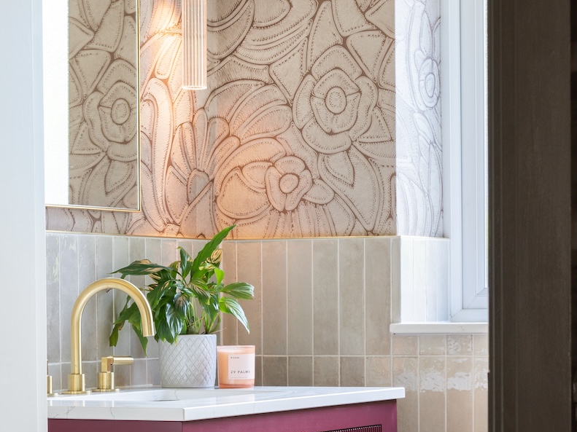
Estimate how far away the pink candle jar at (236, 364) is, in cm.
276.2
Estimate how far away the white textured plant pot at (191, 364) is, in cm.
273.8
